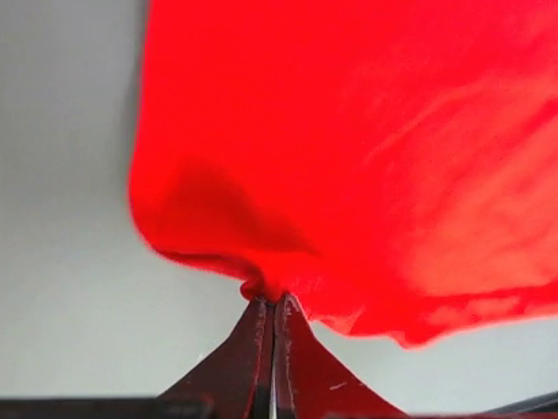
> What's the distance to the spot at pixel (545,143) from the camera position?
22.6cm or so.
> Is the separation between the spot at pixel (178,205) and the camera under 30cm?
yes
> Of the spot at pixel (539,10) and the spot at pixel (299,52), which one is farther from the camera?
I'd go with the spot at pixel (539,10).
